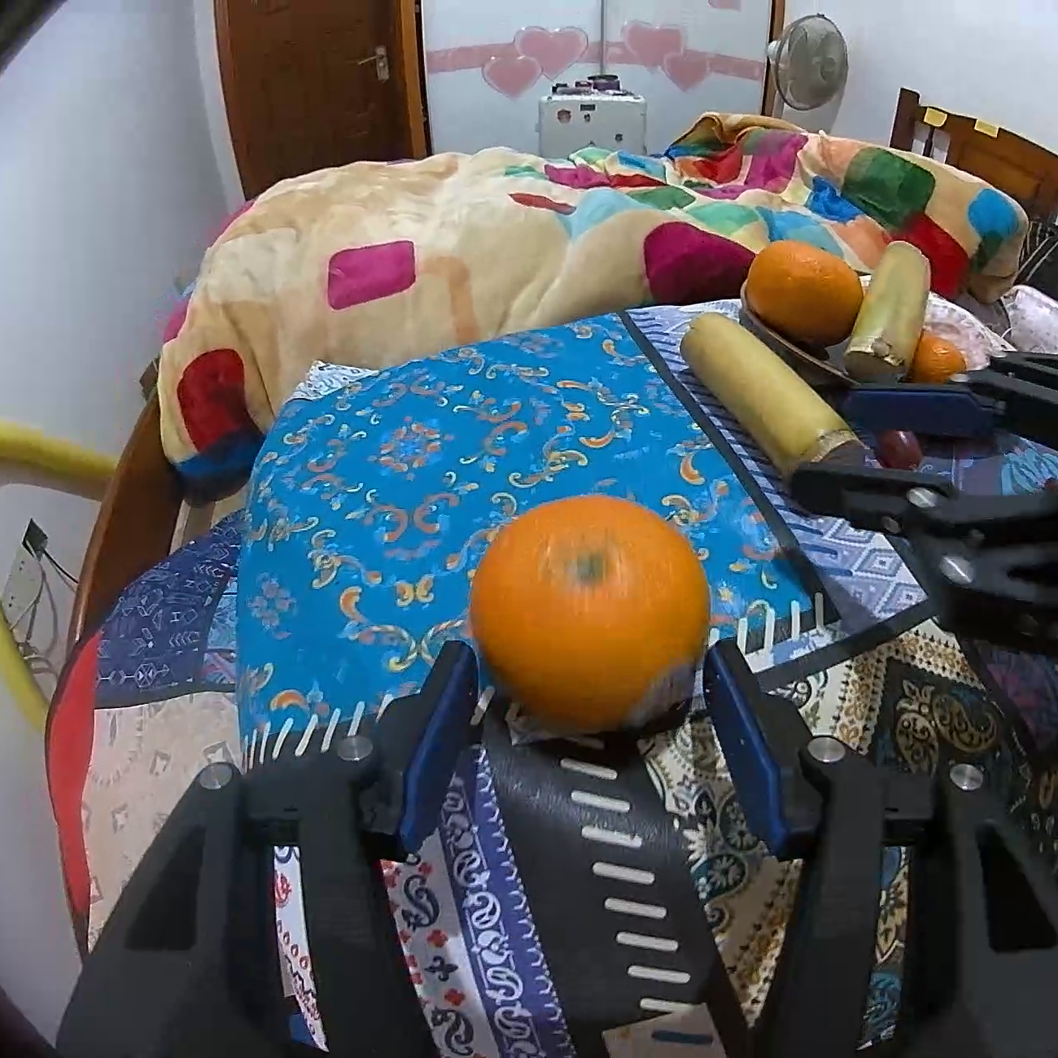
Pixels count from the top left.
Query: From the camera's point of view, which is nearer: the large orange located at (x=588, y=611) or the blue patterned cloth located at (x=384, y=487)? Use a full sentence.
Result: Comparing the large orange located at (x=588, y=611) with the blue patterned cloth located at (x=384, y=487), the nearer to the camera is the large orange.
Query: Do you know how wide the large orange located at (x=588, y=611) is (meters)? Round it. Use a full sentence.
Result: For the large orange located at (x=588, y=611), the width is 0.06 meters.
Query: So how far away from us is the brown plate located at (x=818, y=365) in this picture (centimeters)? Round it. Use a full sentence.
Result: Seen from the camera, the brown plate located at (x=818, y=365) lies at a depth of 22 centimeters.
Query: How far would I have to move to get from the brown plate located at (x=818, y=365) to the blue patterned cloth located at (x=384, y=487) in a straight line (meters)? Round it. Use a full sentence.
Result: As the crow flies, the brown plate located at (x=818, y=365) to the blue patterned cloth located at (x=384, y=487) is 0.21 meters.
